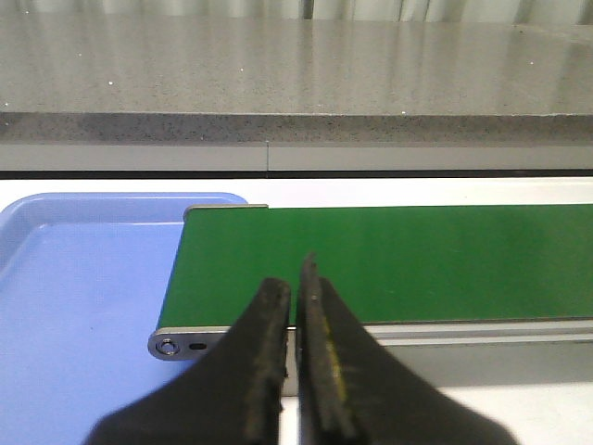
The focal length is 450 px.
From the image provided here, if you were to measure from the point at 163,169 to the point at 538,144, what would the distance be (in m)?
0.511

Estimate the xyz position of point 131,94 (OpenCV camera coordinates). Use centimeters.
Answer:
(-22.7, -14.7, 62.4)

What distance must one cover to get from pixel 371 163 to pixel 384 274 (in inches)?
11.43

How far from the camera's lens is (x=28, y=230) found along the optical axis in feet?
1.658

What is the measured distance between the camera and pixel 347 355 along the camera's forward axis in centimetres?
7.6

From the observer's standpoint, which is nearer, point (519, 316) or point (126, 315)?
point (519, 316)

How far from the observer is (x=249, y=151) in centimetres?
61.0

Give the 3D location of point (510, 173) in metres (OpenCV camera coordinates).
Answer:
(0.303, -0.040, 0.648)

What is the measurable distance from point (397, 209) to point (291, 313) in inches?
7.65

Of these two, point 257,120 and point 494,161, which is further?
point 494,161

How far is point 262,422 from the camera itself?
0.060 metres

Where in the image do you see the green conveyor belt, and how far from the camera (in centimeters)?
[388, 259], 37.6 centimeters

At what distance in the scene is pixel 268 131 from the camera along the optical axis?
590 mm

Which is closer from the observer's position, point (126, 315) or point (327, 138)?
point (126, 315)

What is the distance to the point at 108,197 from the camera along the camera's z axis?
517 millimetres

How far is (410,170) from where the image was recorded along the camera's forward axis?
0.636 meters

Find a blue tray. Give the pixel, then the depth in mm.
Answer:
(74,306), 414 mm

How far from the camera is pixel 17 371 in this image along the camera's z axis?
0.354 m

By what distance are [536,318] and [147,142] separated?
0.479 metres
